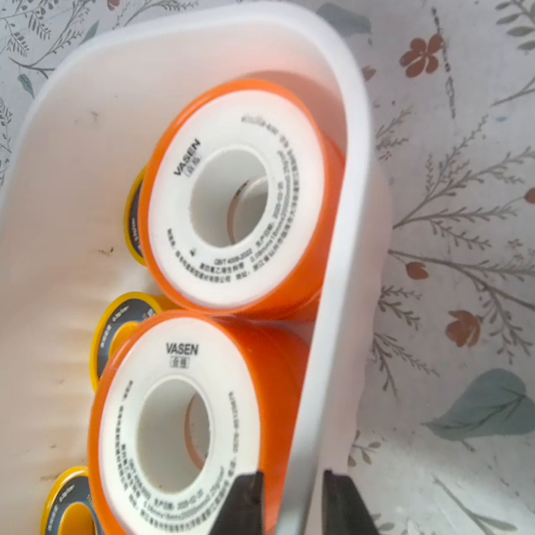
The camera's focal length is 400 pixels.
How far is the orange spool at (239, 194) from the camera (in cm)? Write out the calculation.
Physical size ≈ 7.1 cm
Endpoints: (217, 314), (261, 80)
Apparent size = sqrt((261 - 217)^2 + (314 - 80)^2) = 238 px
Distance from the camera = focal length * physical size / apparent size = 400 * 7.1 / 238 = 11.9 cm
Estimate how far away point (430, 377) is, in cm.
13.9
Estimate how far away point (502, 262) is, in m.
0.134
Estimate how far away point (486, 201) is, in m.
0.140
